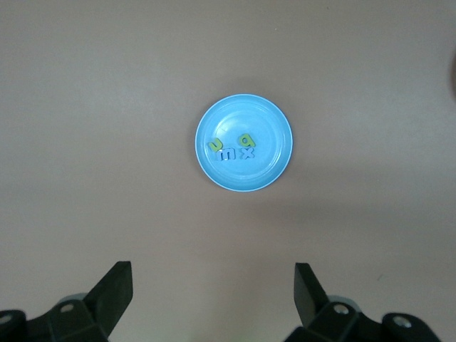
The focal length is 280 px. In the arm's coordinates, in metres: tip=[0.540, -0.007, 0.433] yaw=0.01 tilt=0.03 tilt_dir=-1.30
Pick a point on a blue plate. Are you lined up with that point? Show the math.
Blue plate: pixel (244, 138)
Where the gripper would land: (223, 179)
Offset right in the image ≈ 0.046 m
Offset up in the image ≈ 0.085 m
Image right, in the arm's axes = (cos(yaw), sin(yaw)) = (cos(0.01), sin(0.01)) = (1.000, 0.010)
Image up, in the arm's axes = (-sin(yaw), cos(yaw)) = (-0.010, 1.000)
Move = offset right · image right + offset up · image up = 0.046 · (1.000, 0.010) + 0.085 · (-0.010, 1.000) = (0.045, 0.085) m
New position = tip + move = (0.540, -0.007) + (0.045, 0.085) = (0.585, 0.078) m
Distance to move = √(0.045² + 0.085²) = 0.096 m
Lined up (within 0.02 m)? 0.096 ≥ 0.02, so no
